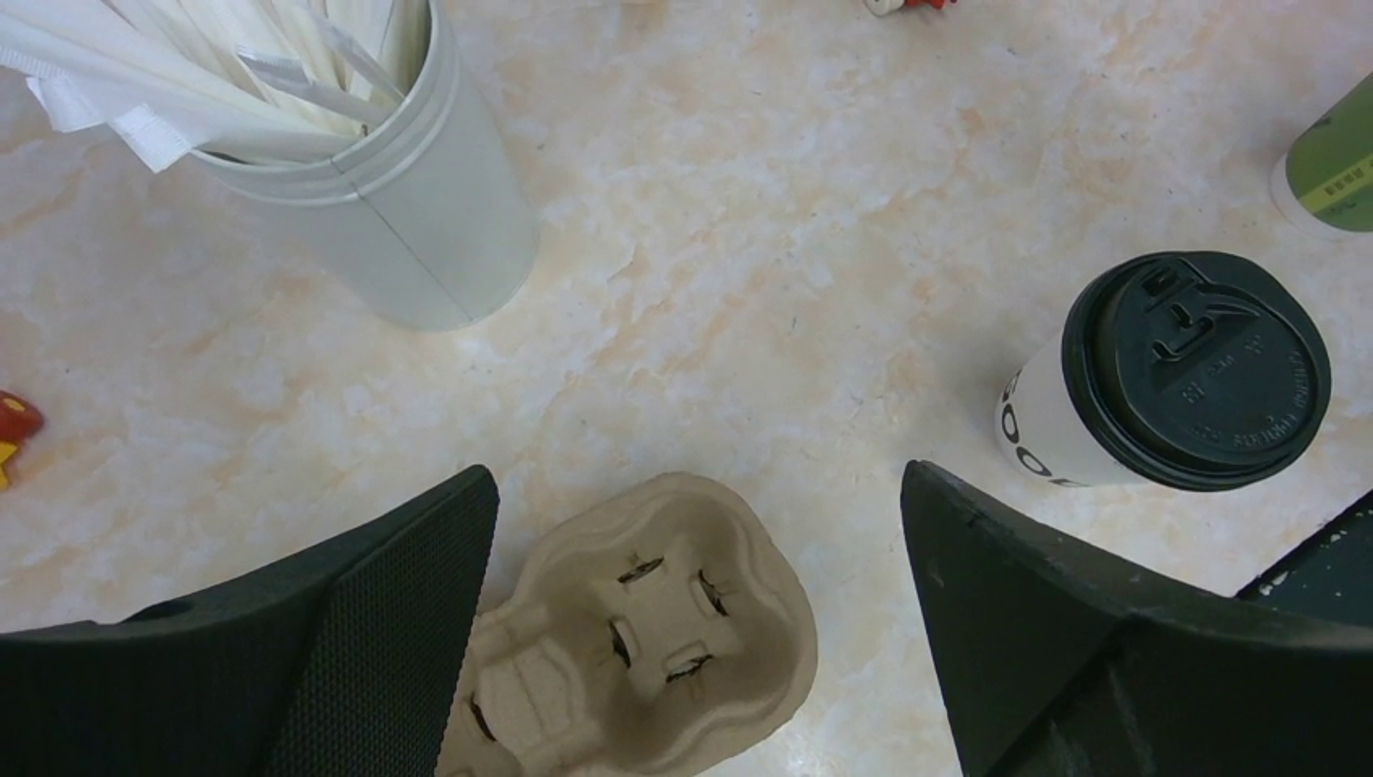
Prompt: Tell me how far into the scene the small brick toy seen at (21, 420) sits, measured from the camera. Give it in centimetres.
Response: 34.9

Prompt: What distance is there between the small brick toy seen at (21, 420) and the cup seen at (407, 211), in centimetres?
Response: 25.6

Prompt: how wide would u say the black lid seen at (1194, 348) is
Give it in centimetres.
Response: 8.8

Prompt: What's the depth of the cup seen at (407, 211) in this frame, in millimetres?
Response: 268

